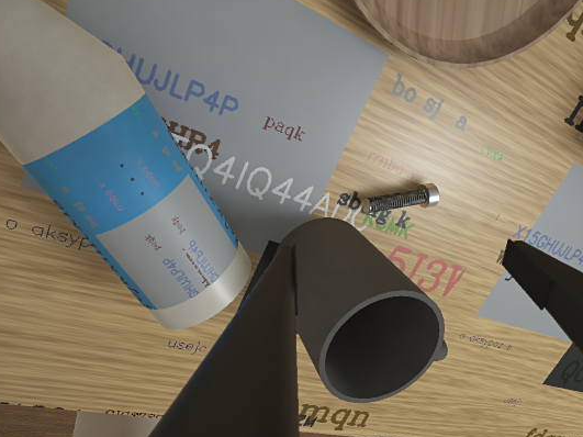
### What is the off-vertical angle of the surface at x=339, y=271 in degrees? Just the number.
0

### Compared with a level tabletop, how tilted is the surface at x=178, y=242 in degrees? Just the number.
18

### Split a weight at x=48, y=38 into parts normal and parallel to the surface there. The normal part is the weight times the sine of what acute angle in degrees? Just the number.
48

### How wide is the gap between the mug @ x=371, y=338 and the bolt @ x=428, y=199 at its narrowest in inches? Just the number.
0.5

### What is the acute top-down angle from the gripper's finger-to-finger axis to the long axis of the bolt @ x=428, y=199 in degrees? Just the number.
2

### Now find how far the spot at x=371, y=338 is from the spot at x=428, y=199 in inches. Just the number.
3.7

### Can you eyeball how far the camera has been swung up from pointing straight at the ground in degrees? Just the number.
29

